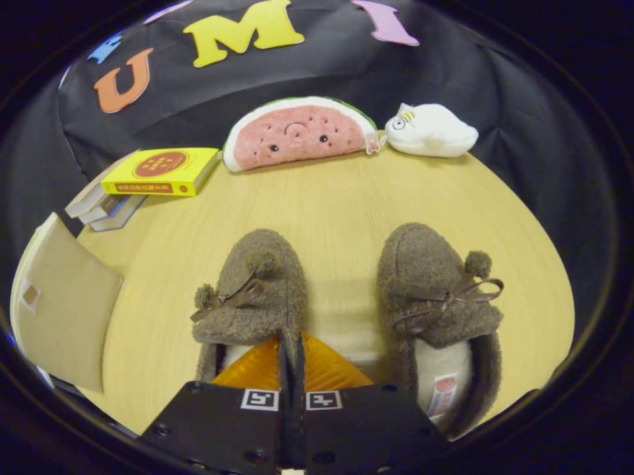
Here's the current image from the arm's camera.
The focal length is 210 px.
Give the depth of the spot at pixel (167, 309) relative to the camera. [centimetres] 20.6 cm
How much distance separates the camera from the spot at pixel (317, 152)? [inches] 14.7 in
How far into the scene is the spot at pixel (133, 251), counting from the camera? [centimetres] 29.0 cm
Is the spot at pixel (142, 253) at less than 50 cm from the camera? yes
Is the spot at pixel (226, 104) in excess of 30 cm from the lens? yes
